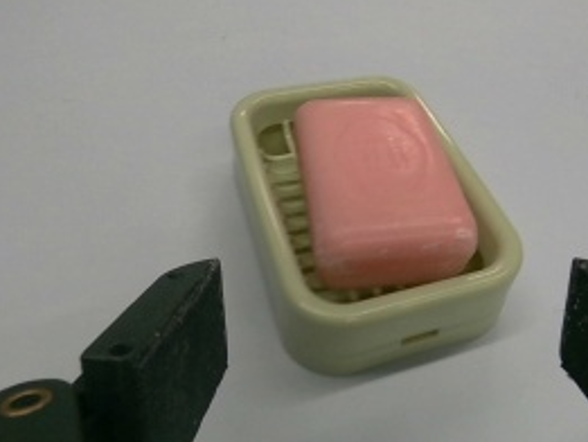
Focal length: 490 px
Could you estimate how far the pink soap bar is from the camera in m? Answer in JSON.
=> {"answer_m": 0.153}
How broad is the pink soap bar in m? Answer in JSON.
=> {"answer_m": 0.052}
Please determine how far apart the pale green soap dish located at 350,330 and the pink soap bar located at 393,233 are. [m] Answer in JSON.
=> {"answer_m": 0.033}
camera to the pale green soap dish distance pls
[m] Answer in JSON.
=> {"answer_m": 0.149}
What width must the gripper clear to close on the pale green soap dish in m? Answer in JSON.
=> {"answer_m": 0.086}
